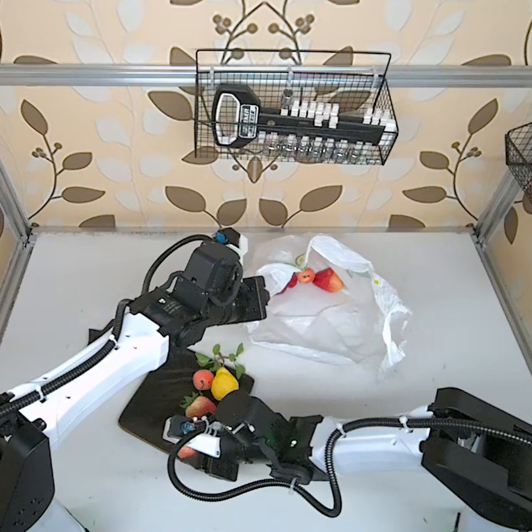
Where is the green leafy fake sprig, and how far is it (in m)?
(215, 361), 0.967 m
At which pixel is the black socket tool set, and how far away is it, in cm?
(309, 128), 84.7 cm
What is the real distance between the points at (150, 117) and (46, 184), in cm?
33.4
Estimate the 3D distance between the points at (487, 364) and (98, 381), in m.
0.83
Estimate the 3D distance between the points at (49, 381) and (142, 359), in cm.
10.3
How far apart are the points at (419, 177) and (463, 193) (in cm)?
13.8
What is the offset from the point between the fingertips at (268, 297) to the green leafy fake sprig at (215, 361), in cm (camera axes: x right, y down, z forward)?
-9.2, 13.4, 14.9
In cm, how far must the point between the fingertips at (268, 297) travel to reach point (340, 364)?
19.1
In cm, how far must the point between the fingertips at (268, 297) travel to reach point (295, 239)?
21.7
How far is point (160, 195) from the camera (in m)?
1.20
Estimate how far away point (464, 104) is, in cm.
99.7
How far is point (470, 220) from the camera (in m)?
1.24
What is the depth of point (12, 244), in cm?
126.7
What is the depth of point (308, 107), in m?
0.83
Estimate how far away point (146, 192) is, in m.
1.18
